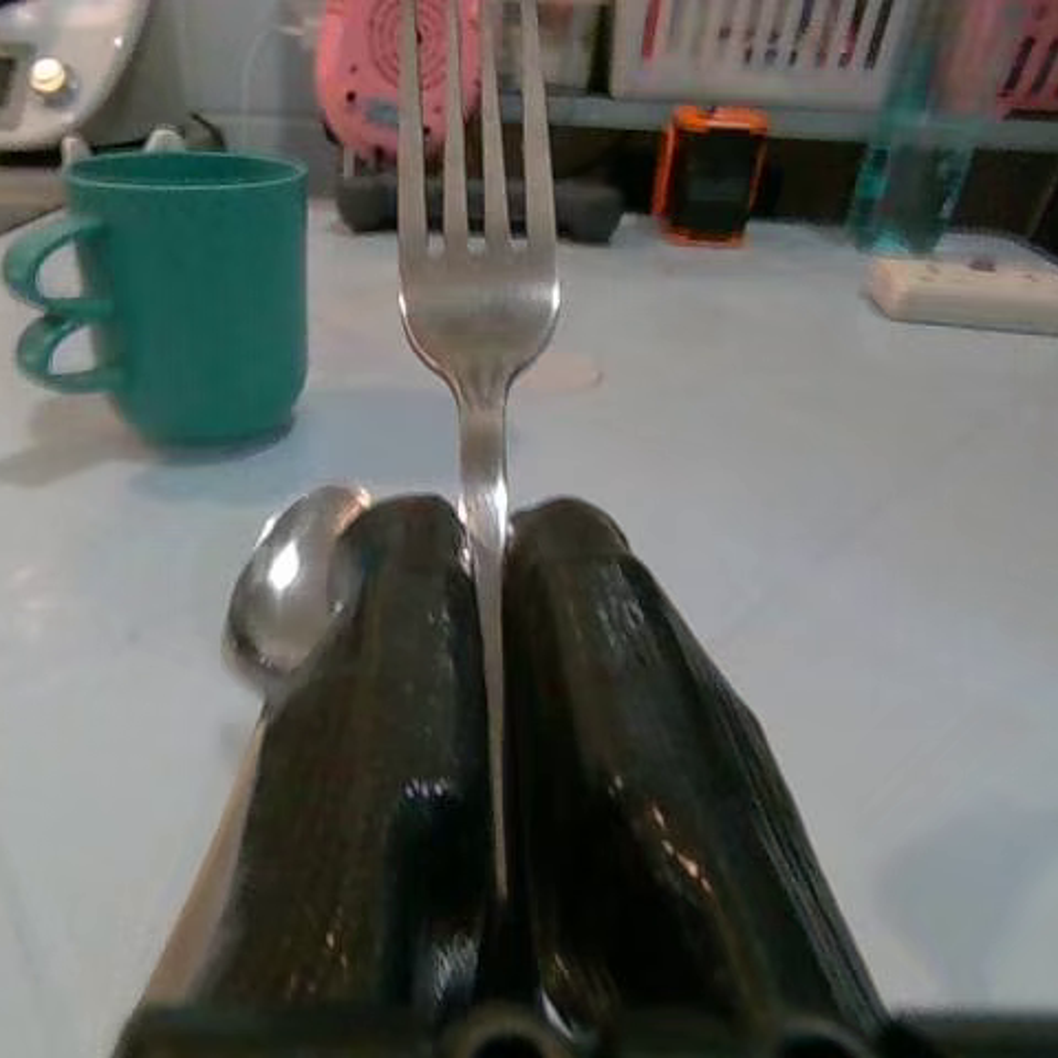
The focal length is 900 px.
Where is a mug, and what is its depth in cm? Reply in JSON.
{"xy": [190, 241], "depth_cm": 28.0}
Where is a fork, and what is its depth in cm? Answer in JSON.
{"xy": [479, 307], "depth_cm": 12.0}
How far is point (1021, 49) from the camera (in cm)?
65.3
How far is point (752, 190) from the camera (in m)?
0.63
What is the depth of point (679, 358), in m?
0.44
